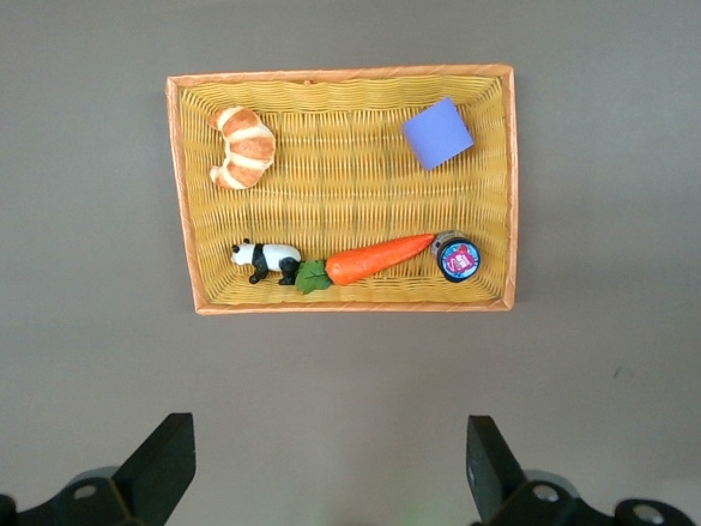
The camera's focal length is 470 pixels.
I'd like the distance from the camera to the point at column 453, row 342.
63.7 centimetres.
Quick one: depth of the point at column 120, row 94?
60.1 centimetres.
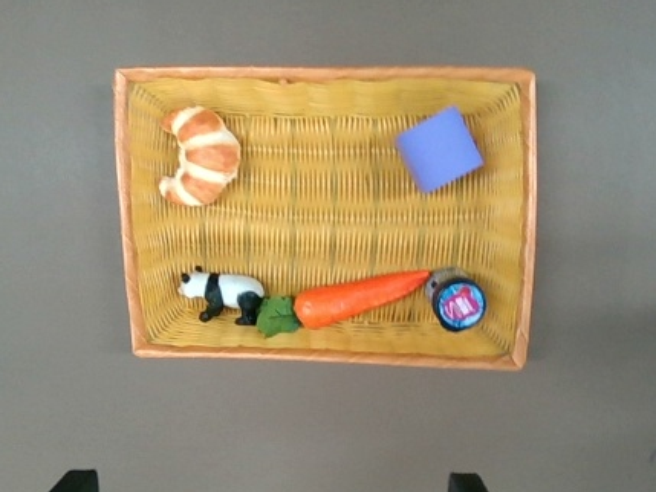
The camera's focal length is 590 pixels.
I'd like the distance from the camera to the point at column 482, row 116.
60.2 centimetres.
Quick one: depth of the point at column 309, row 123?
62.5 centimetres.
